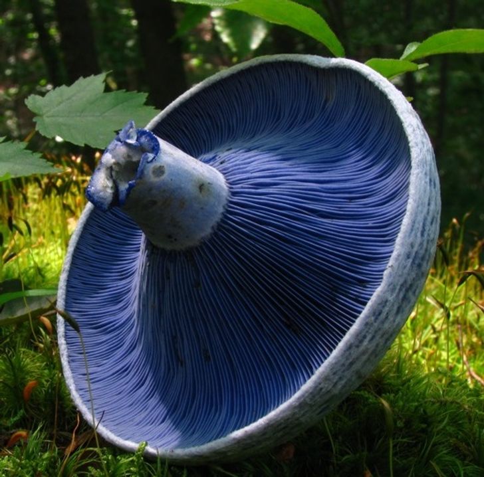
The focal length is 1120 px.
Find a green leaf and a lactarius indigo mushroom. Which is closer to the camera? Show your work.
Green leaf: at (88, 111), depth ≈ 32.4 cm
Lactarius indigo mushroom: at (248, 258), depth ≈ 26.8 cm
Depths: 26.8 < 32.4
Closer to the camera: lactarius indigo mushroom
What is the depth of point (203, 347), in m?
0.28
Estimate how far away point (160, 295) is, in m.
0.28
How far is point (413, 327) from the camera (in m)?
0.36
